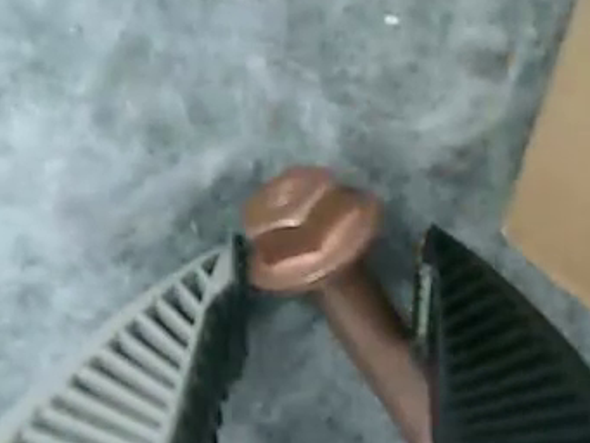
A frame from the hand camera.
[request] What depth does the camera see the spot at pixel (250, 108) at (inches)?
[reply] 4.7
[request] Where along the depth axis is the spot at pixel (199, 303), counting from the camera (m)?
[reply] 0.110
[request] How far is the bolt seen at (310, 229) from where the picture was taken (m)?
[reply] 0.113
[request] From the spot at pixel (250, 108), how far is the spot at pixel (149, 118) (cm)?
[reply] 1.5
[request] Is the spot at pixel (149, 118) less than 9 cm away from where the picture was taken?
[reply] nope
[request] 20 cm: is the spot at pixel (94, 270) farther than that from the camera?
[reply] nope
